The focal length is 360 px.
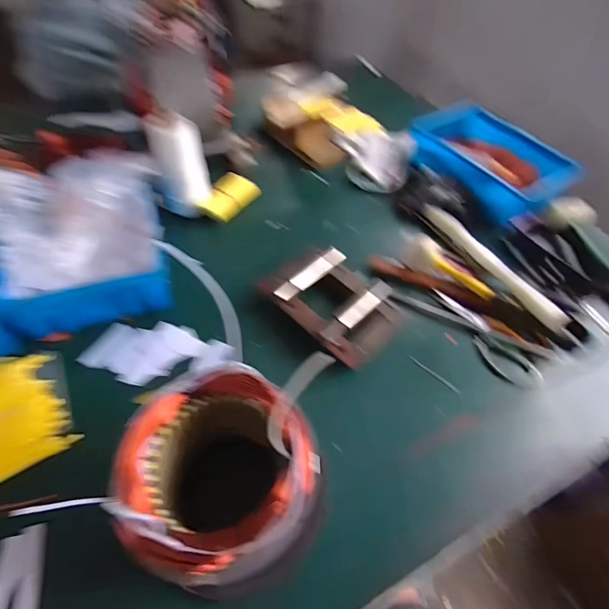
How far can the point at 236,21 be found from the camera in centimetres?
224.6

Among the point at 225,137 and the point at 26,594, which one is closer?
the point at 26,594

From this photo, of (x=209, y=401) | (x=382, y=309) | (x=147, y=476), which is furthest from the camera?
(x=382, y=309)

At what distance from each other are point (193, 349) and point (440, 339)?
1.210 feet

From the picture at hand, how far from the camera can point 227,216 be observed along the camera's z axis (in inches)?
26.00

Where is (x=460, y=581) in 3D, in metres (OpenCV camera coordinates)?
(0.433, 0.767, 0.992)

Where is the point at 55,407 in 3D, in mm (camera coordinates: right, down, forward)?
(-303, 125, 436)

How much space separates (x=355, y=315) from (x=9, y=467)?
17.46 inches

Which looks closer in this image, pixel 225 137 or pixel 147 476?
pixel 147 476

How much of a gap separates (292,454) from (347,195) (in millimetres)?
628

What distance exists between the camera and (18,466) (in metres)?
0.395

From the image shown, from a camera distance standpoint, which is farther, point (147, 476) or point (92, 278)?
point (92, 278)

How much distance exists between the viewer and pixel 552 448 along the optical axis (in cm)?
47.2

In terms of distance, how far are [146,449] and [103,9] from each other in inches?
46.12

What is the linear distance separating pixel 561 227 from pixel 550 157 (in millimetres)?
153

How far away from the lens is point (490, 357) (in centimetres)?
53.5

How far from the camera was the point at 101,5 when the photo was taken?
928mm

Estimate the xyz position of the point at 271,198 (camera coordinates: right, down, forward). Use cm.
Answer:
(-7.3, -23.7, 80.1)

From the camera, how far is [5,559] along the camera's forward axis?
35.0 cm

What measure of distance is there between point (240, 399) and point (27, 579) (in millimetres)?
277

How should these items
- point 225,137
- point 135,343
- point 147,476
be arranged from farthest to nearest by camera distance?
point 225,137
point 135,343
point 147,476

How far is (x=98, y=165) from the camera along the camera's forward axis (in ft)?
1.777

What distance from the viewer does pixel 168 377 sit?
19.22 inches
